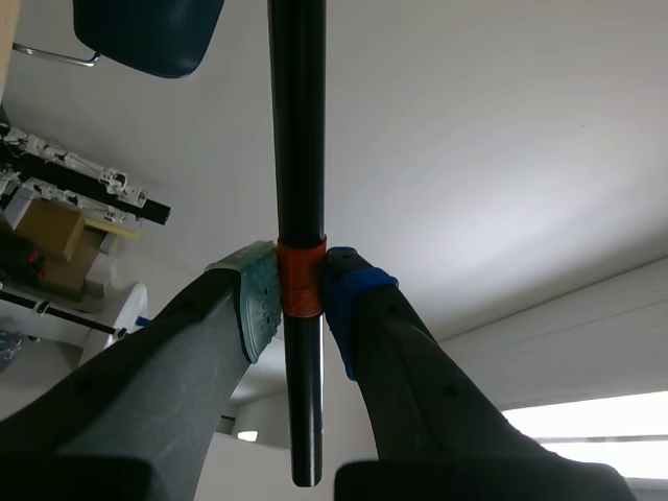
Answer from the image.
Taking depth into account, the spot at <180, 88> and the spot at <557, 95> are 1101 millimetres apart.
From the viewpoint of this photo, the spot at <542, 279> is 1799 millimetres away.
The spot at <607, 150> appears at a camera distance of 1170 millimetres.
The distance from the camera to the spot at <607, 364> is 1510 millimetres.
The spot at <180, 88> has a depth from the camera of 1273 millimetres.
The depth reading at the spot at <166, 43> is 752 millimetres.
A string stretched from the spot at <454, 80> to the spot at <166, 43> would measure 717 millimetres.
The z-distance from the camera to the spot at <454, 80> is 1088 millimetres.
